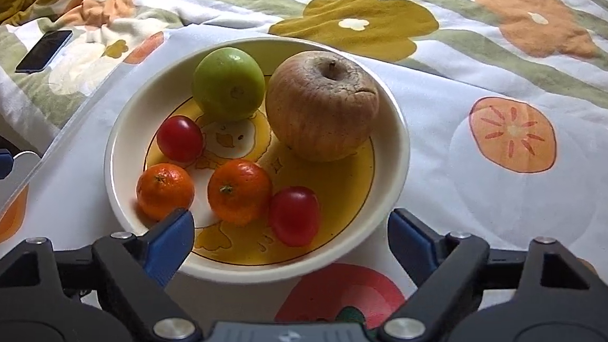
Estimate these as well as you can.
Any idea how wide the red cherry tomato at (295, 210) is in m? 0.030
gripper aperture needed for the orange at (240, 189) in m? 0.037
